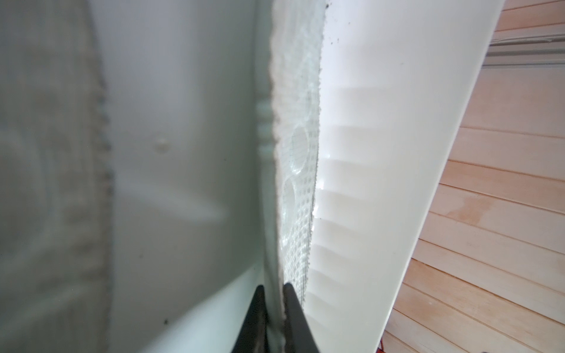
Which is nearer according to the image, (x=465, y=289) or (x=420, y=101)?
(x=420, y=101)

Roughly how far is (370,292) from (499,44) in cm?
53.6

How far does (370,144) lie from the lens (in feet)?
0.400

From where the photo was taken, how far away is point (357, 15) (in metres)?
0.102

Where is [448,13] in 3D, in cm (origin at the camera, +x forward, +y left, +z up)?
(9.2, -7.4, 6.8)

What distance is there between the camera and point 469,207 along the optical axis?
0.446 m

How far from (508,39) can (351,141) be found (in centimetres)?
50.4

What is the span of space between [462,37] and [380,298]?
14.0 cm

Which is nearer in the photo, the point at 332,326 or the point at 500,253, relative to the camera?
the point at 332,326

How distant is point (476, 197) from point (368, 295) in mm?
469

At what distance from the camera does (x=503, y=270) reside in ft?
1.369

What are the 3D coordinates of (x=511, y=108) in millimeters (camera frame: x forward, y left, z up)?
(406, -449, 124)

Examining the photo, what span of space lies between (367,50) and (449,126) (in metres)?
0.053

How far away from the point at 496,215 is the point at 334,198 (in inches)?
19.56

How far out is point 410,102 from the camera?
0.332 feet

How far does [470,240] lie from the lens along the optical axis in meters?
0.446

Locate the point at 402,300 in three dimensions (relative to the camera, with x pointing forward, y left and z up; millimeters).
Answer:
(511, -306, -298)

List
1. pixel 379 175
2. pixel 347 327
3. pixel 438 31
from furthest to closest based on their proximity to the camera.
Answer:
1. pixel 347 327
2. pixel 379 175
3. pixel 438 31

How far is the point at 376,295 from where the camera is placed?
133mm

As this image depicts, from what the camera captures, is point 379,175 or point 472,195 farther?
point 472,195

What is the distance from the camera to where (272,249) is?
7.8cm

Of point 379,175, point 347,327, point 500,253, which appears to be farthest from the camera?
point 500,253

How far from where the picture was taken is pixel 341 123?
0.128m
